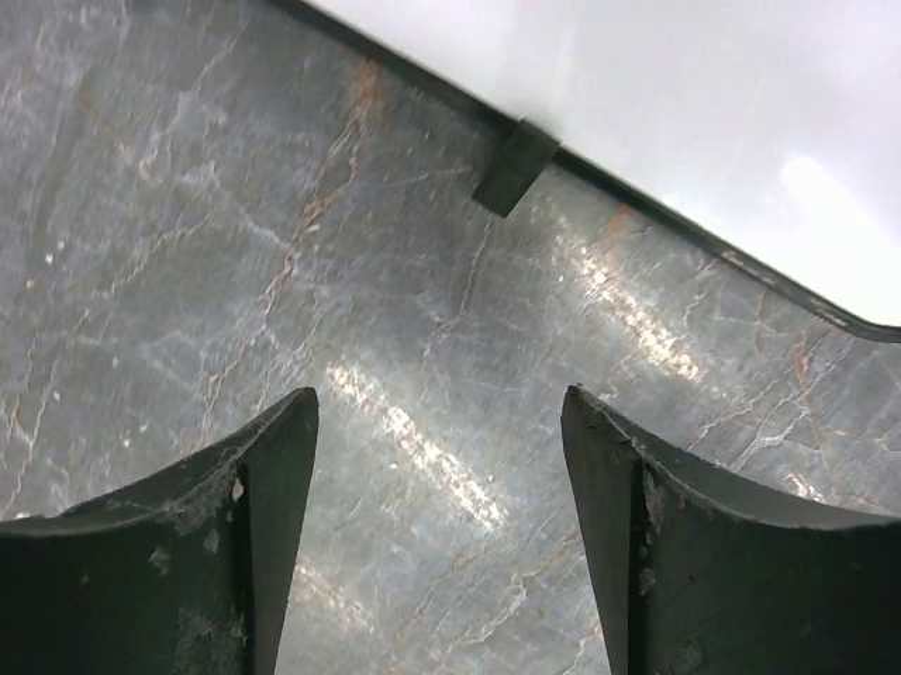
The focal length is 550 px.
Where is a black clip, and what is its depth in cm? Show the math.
Pixel: (514, 166)
Edges: (494, 154), (531, 182)
Span in pixels = √((531 - 494)² + (182 - 154)²) = 46 px
Actual span ≈ 1.4 cm
Depth = focal length × actual span / span in pixels = 550 × 1.4 / 46 = 16.7 cm
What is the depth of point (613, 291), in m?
0.20
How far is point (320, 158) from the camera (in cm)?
19.3
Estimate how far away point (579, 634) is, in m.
0.24
